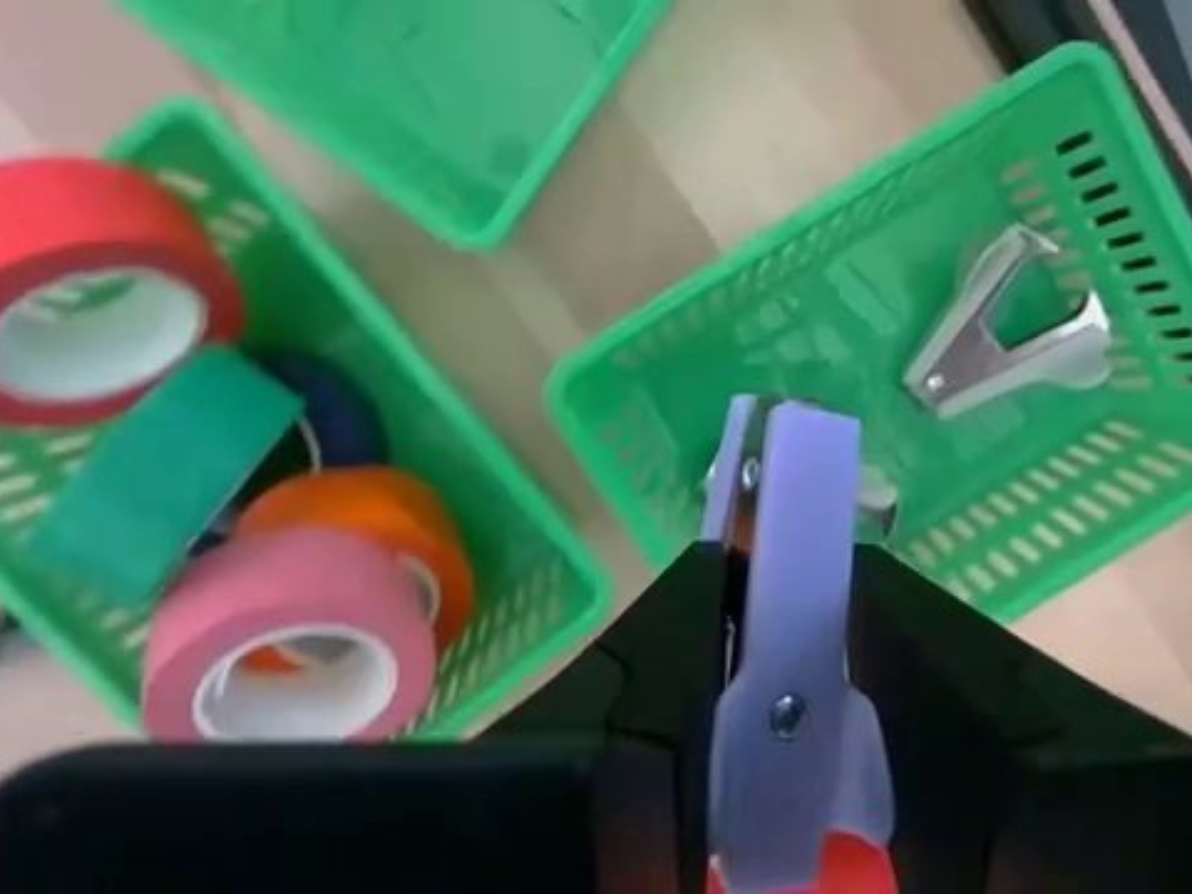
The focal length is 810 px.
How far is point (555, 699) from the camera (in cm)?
6.5
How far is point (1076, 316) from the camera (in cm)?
23.8
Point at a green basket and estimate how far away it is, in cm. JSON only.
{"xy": [1059, 473], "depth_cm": 24.6}
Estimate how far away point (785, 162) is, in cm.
23.7
